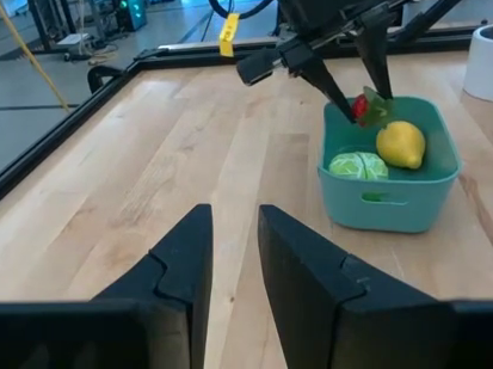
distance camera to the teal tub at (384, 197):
30 cm
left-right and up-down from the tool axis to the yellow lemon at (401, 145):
18 cm to the right and 6 cm down
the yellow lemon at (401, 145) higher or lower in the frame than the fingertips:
higher
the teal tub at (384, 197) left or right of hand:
right
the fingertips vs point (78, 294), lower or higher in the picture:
higher
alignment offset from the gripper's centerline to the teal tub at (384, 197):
13 cm to the right and 8 cm down
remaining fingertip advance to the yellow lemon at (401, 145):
26 cm
